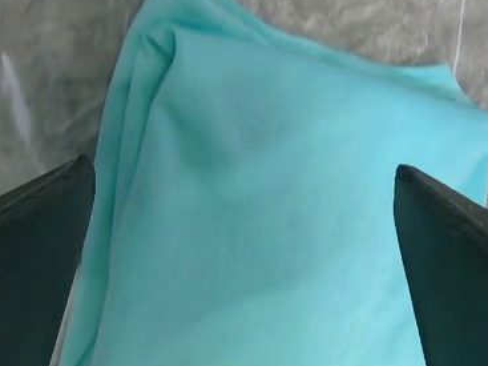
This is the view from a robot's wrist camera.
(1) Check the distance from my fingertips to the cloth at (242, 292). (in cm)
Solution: 8.6
